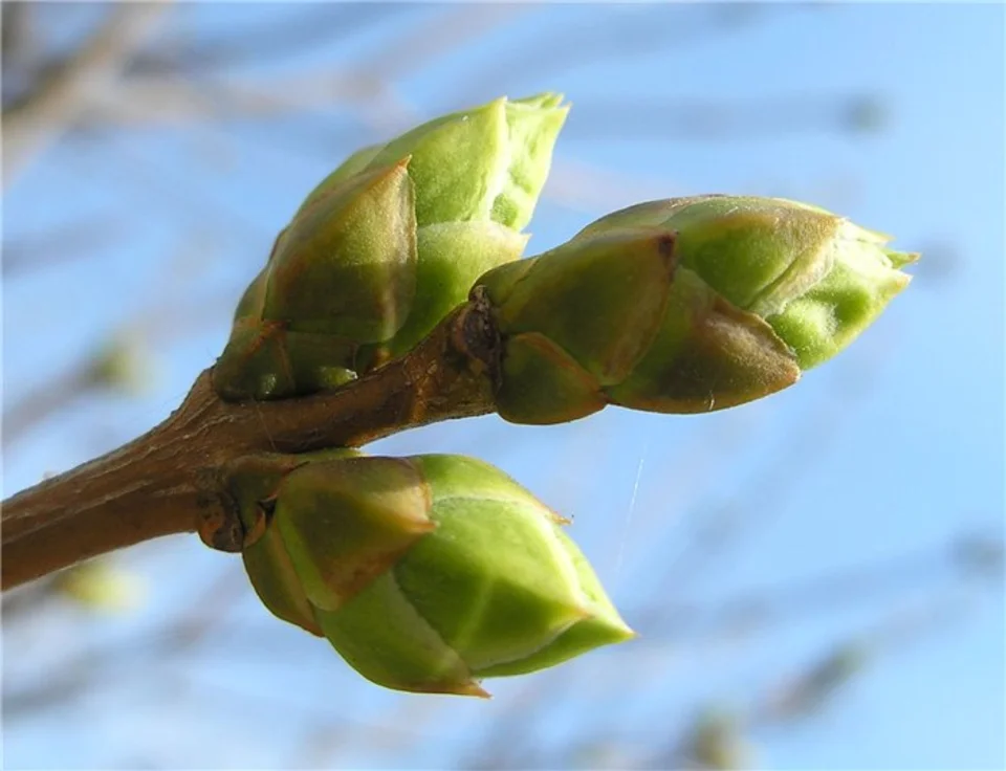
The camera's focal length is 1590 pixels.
how long the small side bud at (424, 571) in real life
Answer in metres.

0.013

What's the camera's distance to the small side bud at (424, 571), in metres?

0.048

Width of the small side bud at (424, 571) please. Answer in metres.

0.007

